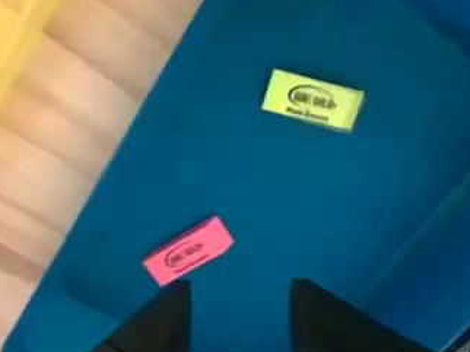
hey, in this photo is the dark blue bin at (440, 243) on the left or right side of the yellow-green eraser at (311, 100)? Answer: right
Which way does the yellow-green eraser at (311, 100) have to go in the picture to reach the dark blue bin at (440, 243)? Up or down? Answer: down
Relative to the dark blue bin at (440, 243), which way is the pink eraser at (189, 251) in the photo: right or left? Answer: left
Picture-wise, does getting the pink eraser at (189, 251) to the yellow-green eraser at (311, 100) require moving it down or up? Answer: up
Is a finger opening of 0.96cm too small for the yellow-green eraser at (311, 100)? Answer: Yes.
